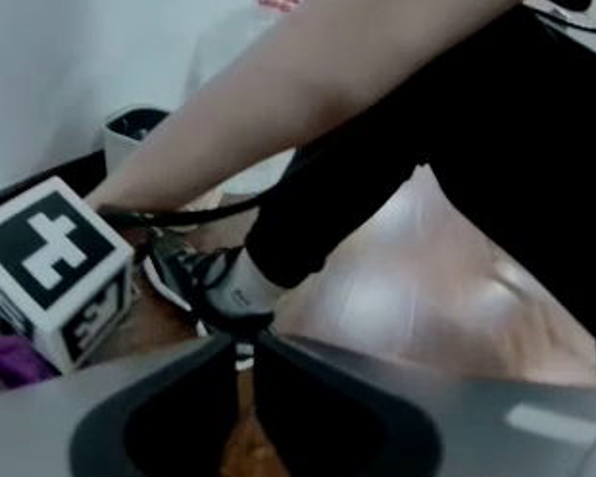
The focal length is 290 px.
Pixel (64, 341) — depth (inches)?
approximately 3.8 inches
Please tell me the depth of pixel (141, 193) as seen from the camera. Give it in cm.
approximately 19.0 centimeters
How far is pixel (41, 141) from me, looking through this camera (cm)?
approximately 35.7 centimeters
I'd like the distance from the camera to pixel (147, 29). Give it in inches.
approximately 16.5 inches
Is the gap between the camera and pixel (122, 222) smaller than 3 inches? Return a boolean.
false
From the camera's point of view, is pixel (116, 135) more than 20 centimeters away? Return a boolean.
true
